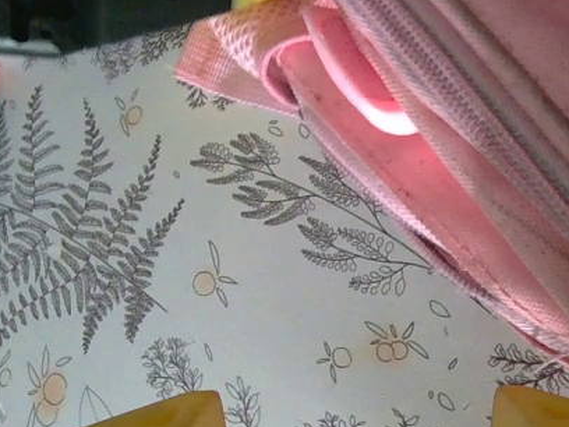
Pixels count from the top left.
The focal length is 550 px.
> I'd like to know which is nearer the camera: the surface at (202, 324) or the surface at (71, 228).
surface at (202, 324)
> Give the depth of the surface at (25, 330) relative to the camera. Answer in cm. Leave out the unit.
20.9
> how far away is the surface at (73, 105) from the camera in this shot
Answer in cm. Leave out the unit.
22.7
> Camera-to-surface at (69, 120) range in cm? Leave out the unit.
22.6
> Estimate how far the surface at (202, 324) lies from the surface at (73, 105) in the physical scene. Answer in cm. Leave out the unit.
11.0
